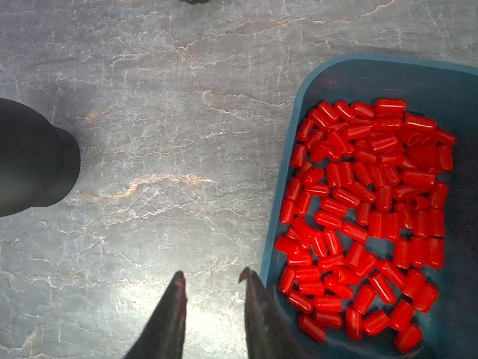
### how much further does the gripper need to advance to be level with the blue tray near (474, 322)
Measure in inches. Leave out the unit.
1.4

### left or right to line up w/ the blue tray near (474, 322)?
right

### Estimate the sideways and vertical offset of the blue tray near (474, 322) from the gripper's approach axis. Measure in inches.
right 7.6, down 3.4

